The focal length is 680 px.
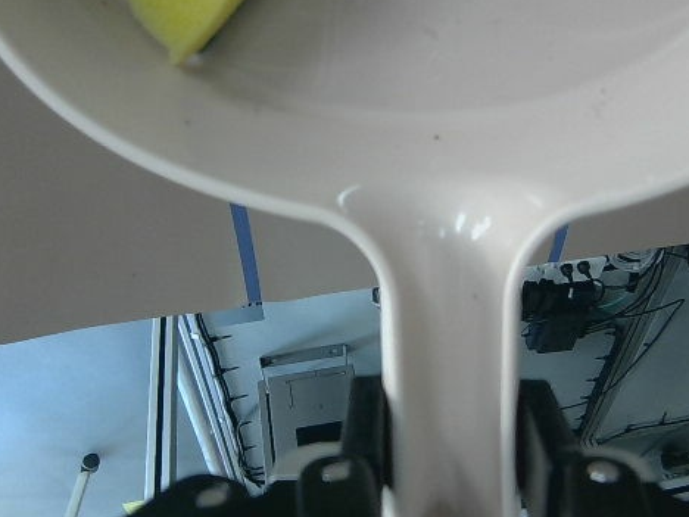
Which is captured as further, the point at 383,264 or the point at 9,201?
the point at 9,201

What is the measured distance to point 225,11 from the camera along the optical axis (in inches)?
7.18

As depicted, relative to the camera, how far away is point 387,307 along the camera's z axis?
14.8 cm

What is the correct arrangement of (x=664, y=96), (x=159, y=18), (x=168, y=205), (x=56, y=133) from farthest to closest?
(x=168, y=205)
(x=56, y=133)
(x=159, y=18)
(x=664, y=96)

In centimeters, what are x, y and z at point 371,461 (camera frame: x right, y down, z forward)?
(0.5, 3.5, 11.9)

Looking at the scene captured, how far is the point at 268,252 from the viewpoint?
498mm

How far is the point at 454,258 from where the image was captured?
6.05 inches

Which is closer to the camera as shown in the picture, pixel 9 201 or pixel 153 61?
pixel 153 61

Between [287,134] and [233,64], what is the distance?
2.9 centimetres

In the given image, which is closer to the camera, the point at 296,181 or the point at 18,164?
the point at 296,181

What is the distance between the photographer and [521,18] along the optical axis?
0.601 ft

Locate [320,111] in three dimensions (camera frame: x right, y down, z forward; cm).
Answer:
(-0.6, -4.0, 18.5)

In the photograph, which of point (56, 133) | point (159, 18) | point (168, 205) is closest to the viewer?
point (159, 18)

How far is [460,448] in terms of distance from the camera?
14.3 cm

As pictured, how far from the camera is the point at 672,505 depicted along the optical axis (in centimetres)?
9.9

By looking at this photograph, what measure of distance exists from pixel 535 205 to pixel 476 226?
0.014m

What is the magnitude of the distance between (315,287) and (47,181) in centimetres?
19.8

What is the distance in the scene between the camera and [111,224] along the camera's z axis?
0.458 meters

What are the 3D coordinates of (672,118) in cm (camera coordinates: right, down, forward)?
(7.7, -3.3, 15.6)

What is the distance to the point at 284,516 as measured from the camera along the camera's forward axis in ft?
0.346

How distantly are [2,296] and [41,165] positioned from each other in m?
0.121

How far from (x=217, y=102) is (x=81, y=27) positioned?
0.035 m
